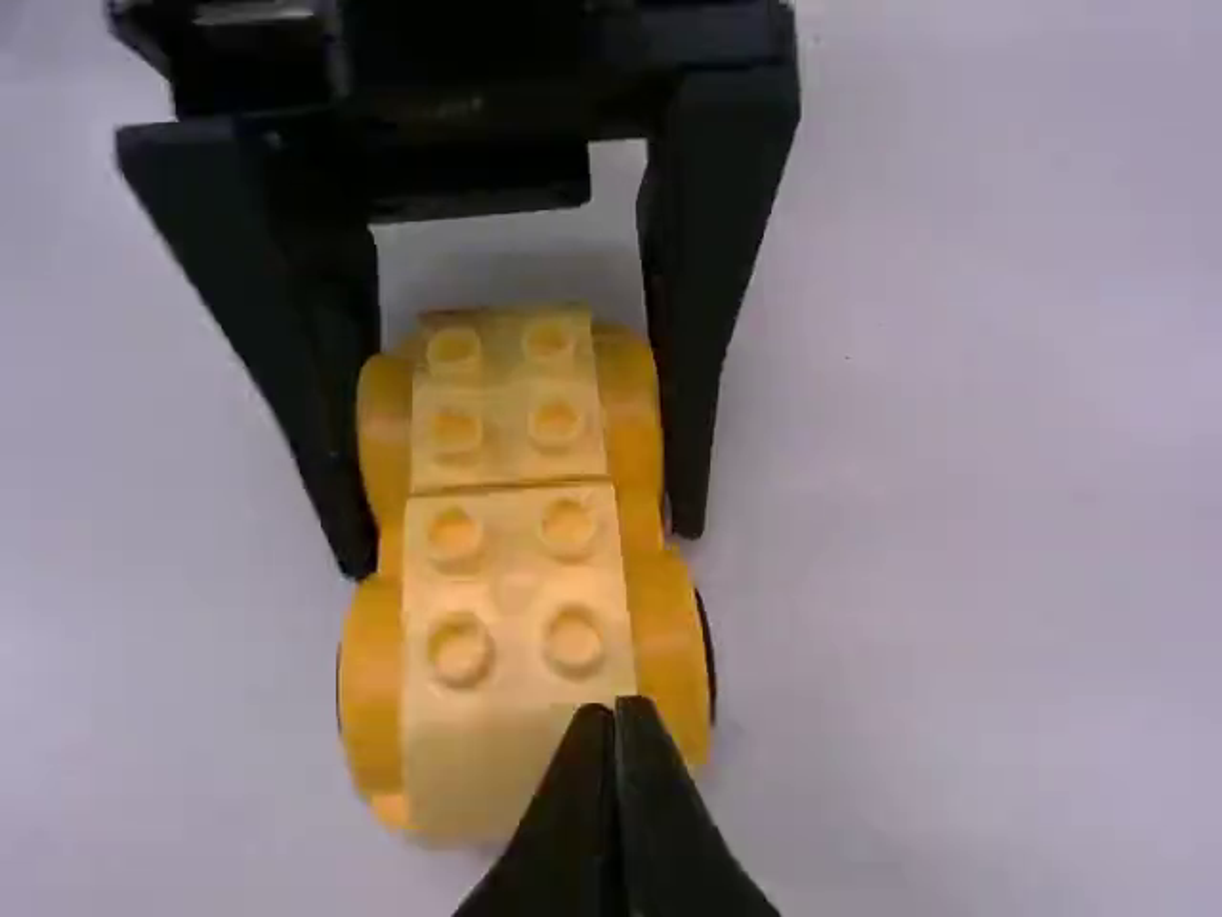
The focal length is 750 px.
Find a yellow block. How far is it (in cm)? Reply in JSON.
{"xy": [516, 597], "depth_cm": 10.9}
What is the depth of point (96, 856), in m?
0.13
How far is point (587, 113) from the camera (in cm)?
11.9
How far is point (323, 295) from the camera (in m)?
0.12
